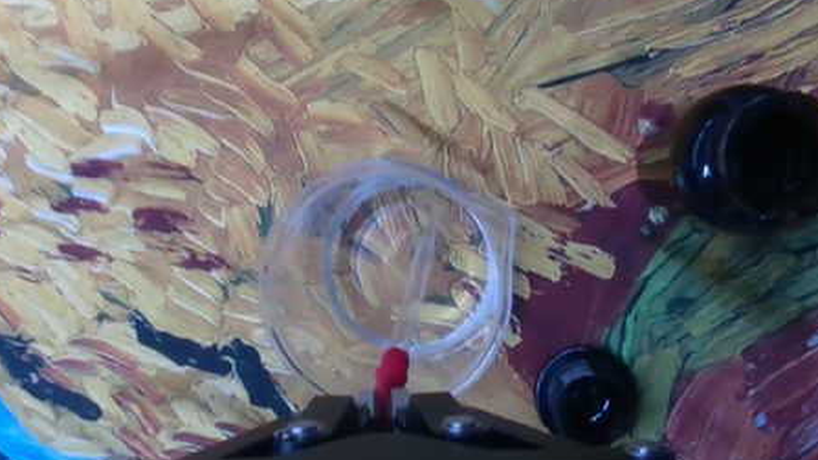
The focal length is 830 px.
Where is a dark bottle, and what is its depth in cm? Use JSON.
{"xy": [763, 151], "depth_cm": 27.1}
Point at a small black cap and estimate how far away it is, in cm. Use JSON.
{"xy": [587, 389], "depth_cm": 35.3}
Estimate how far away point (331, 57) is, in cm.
38.4
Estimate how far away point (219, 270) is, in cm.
38.8
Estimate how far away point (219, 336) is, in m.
0.388
